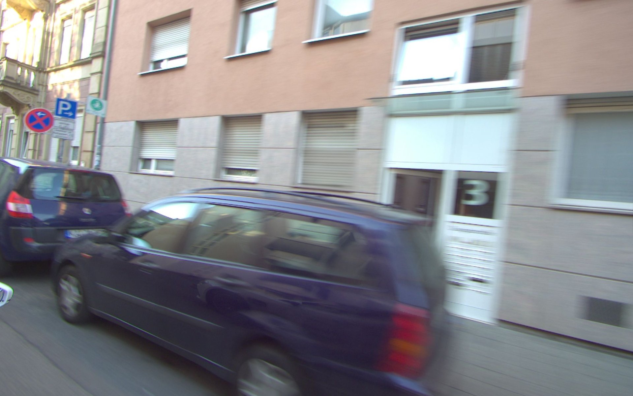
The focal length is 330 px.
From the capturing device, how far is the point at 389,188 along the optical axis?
18.0 feet

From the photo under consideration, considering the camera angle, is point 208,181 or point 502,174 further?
point 208,181

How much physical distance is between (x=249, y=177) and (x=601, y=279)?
6.21 meters

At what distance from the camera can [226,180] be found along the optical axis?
7.70 metres

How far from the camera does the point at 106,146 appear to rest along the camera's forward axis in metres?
10.0

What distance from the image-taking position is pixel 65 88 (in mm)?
12007

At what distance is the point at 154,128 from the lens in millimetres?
9185

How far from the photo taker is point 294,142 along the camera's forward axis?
637 cm

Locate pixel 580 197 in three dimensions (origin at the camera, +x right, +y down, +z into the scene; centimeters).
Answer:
(350, -12, 434)

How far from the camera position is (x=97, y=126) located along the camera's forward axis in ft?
34.3

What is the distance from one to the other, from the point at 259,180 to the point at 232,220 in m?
4.03

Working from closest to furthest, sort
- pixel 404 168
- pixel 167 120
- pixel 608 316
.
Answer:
pixel 608 316 < pixel 404 168 < pixel 167 120

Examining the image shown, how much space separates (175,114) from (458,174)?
22.7ft

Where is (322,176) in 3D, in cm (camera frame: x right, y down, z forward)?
(9, -57, 634)

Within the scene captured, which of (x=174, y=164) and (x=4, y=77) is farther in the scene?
(x=4, y=77)

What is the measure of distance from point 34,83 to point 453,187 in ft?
51.9

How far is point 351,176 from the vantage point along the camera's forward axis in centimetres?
585

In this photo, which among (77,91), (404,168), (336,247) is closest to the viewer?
(336,247)

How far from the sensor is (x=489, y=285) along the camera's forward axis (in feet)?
16.2

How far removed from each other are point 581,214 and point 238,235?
4.21 metres

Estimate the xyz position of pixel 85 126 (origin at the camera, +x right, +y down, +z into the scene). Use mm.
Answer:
(-7683, -2540, 10758)

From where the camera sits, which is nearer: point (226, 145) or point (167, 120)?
point (226, 145)

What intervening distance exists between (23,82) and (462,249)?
16223mm
